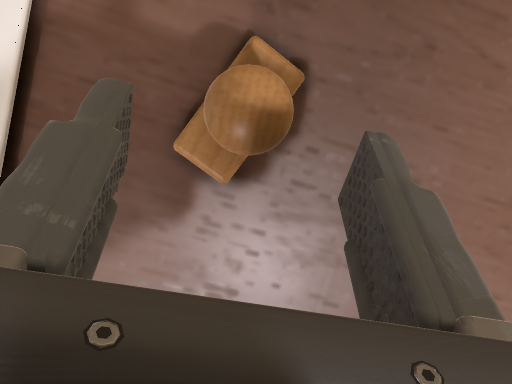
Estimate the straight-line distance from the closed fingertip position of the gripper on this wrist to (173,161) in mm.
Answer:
84

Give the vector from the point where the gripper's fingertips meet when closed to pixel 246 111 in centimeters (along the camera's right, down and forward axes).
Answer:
(0.1, -1.1, 0.0)

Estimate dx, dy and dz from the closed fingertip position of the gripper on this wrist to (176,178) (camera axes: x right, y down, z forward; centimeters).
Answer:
(-3.4, 0.8, 7.8)

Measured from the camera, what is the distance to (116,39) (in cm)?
21.8

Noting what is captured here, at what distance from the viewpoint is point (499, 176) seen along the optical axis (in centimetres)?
24.8

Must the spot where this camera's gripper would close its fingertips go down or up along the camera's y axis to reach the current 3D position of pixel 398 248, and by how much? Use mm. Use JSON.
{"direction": "down", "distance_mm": 27}

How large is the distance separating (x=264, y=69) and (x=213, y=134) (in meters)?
0.028

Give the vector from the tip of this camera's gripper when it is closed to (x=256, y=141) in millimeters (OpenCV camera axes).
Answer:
(4, -2, 6)

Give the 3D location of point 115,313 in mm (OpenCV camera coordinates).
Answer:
(-18, 16, 62)

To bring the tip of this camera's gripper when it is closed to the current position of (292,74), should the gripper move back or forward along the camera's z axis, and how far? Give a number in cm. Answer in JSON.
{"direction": "forward", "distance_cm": 5.9}

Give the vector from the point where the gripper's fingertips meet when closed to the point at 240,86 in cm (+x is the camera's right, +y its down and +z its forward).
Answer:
(-0.1, -1.9, 0.2)

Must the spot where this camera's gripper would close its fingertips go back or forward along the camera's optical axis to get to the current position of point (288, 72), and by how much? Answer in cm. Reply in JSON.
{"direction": "forward", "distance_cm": 5.9}

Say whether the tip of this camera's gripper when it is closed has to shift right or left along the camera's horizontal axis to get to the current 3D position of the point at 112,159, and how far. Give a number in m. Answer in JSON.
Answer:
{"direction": "left", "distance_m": 0.029}

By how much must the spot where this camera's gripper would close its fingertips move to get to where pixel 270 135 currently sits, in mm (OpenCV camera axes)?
(9, -4, 7)

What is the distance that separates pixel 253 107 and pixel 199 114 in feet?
0.208

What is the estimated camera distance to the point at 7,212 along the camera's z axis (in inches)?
3.37

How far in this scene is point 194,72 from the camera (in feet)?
0.734

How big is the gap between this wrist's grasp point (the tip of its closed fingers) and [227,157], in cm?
6.3

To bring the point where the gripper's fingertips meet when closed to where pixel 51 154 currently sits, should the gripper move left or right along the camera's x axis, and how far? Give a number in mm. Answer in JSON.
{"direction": "left", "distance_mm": 40}
